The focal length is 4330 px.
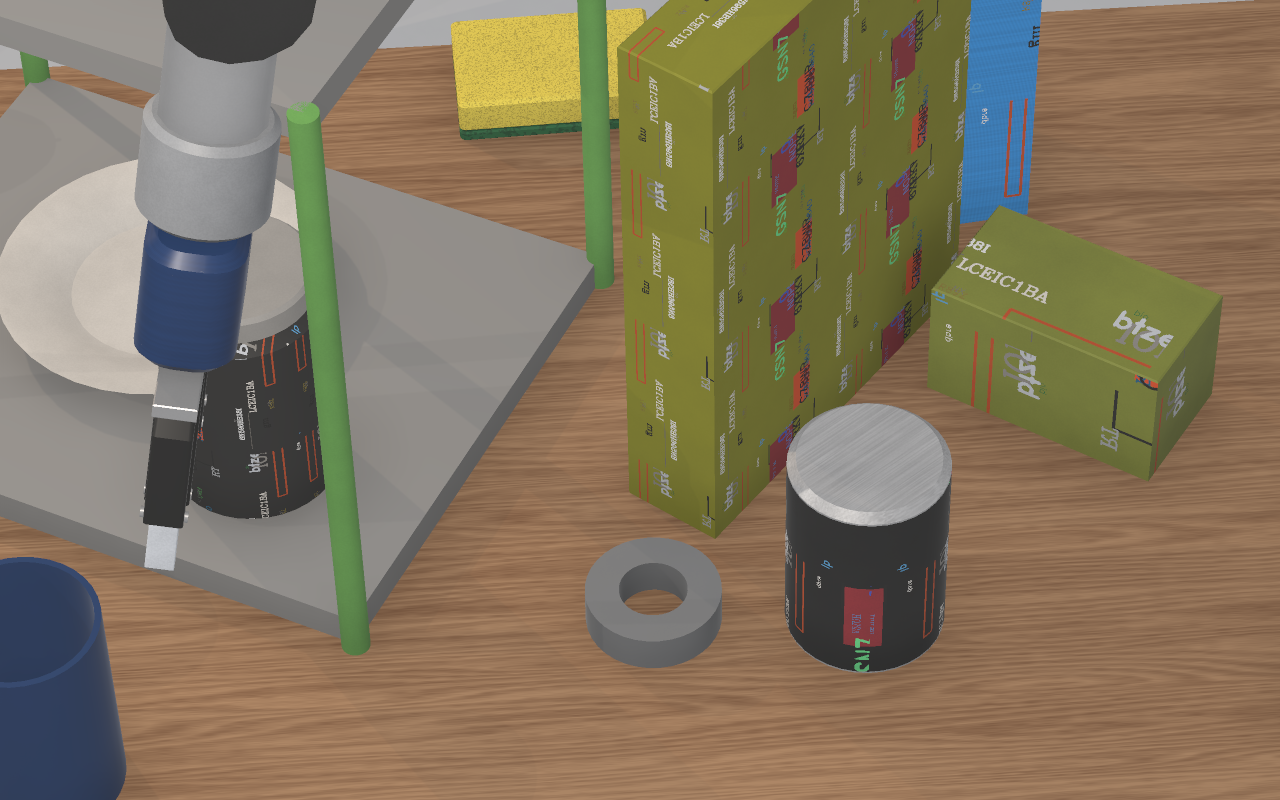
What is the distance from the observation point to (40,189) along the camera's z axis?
86.54 inches

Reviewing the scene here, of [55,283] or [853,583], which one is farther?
[55,283]

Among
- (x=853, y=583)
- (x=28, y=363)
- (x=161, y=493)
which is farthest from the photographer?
(x=28, y=363)

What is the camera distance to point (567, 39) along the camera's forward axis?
7.403ft

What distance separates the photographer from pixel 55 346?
2.10m

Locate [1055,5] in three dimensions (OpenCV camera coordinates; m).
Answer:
(0.314, -0.298, 3.272)

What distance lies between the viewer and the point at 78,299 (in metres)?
2.14

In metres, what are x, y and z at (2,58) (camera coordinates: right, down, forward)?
(-0.478, -0.256, 3.251)

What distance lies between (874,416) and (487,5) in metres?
1.38

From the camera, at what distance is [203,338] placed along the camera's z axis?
65.01 inches

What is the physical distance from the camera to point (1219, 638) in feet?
6.57

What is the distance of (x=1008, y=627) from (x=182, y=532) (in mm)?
389

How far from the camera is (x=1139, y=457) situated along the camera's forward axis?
206.2 cm

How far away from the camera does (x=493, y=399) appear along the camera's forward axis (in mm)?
2092

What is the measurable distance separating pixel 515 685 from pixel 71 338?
0.978 ft

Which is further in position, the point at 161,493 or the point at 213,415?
the point at 213,415

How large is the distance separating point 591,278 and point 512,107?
121 millimetres
